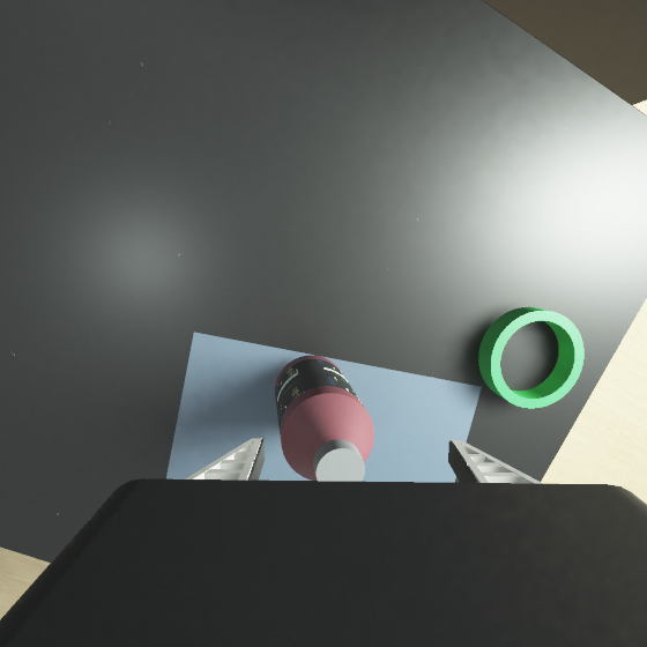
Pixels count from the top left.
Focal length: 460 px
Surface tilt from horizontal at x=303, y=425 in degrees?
57
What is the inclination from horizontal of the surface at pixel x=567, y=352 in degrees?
90
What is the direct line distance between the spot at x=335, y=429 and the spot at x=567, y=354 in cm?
27.8
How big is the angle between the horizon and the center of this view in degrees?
77
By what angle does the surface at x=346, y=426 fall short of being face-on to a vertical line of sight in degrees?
57
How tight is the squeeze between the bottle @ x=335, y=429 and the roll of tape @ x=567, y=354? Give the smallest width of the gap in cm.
13.4
